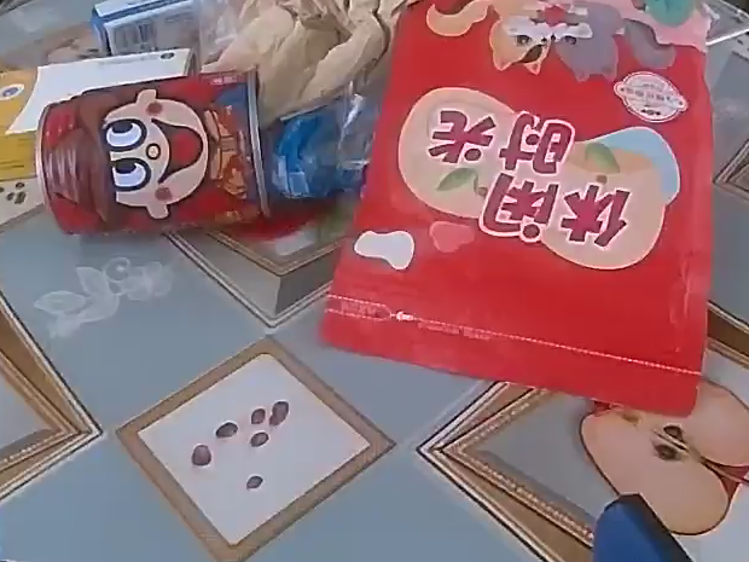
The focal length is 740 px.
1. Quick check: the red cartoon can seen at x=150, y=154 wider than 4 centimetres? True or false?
True.
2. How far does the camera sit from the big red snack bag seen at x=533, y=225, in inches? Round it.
10 inches.
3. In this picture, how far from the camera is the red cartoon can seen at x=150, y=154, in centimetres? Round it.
28 centimetres.
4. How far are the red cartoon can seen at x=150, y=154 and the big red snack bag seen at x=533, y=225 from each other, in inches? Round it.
6 inches.
